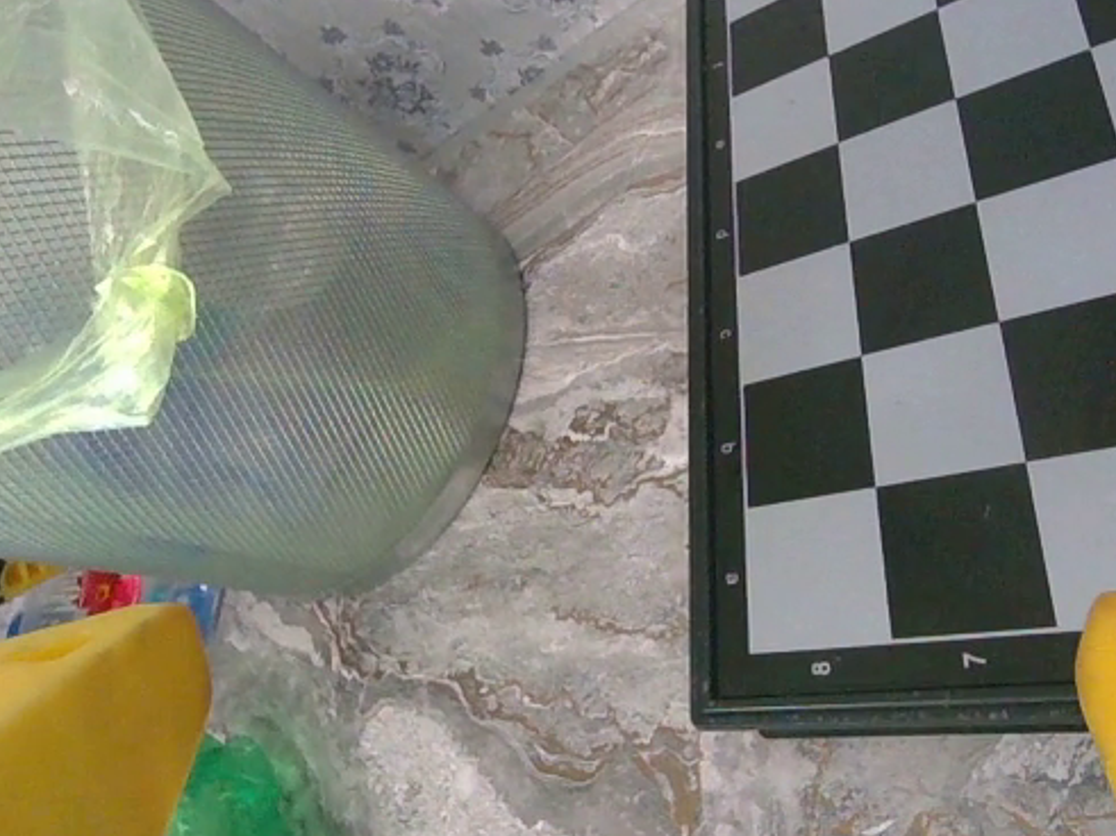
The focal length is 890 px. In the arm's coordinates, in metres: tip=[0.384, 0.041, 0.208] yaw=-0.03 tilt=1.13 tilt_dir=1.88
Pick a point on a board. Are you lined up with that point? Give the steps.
Board: at (996, 216)
Going straight down, the gripper lands at: (1084, 776)
Offset right in the image: about 0.025 m, after correcting for the viewing angle (in raw pixels, the point is left of the landing spot)
Offset up in the image: about 0.139 m
Image right, in the arm's axes = (cos(yaw), sin(yaw)) = (cos(-0.03), sin(-0.03)) = (1.000, -0.030)
Image up, in the arm's axes = (-sin(yaw), cos(yaw)) = (0.030, 1.000)
Move = offset right * image right + offset up * image up = 0.025 * (1.000, -0.030) + 0.139 * (0.030, 1.000) = (0.029, 0.138) m
New position = tip + move = (0.384, 0.041) + (0.029, 0.138) = (0.413, 0.179) m
Length of the move = sqrt(0.029^2 + 0.138^2) = 0.141 m
Lined up (within 0.02 m)? 0.141 >= 0.02, so no
